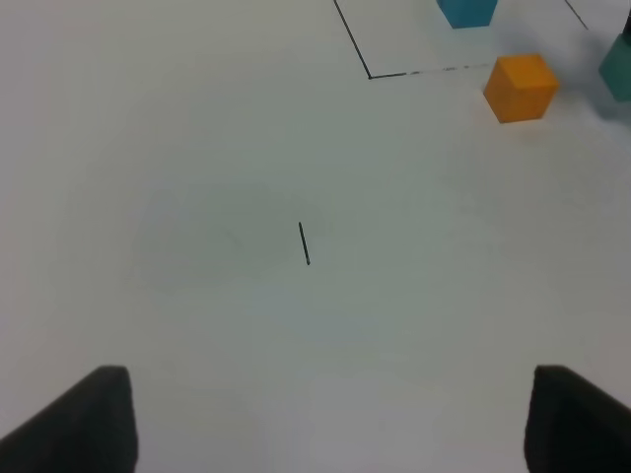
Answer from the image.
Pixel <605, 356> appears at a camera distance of 398 millimeters.
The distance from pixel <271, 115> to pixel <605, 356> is 311 millimeters.
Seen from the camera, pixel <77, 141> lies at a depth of 478 millimeters.
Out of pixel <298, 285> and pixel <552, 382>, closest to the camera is pixel <552, 382>.
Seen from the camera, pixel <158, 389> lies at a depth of 366 millimeters.
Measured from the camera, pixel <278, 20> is 584 millimeters away.
